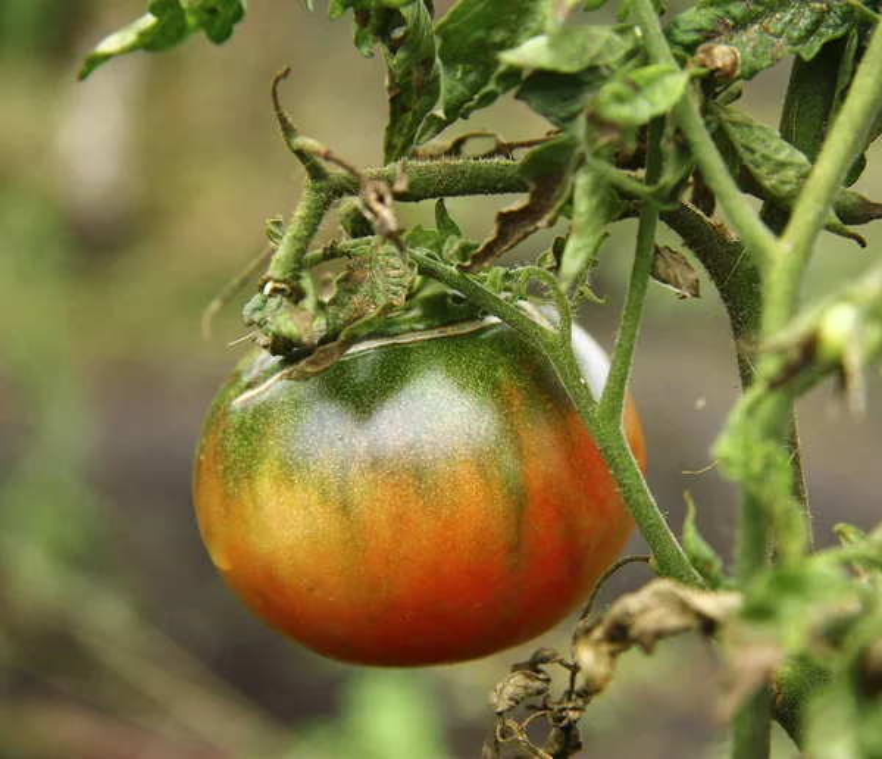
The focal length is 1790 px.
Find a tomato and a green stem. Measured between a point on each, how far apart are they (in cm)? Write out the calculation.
Tomato: at (410, 497), depth ≈ 32.6 cm
Green stem: at (590, 418), depth ≈ 29.8 cm
Gap across the image ≈ 3.4 cm
Depth gap = 32.6 - 29.8 = 2.8 cm
Straight-line distance = √(gap across the image² + depth gap²) = √(3.4² + 2.8²) = 4.4 cm
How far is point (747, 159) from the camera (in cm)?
29.4
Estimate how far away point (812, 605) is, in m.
0.22
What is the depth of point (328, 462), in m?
0.33
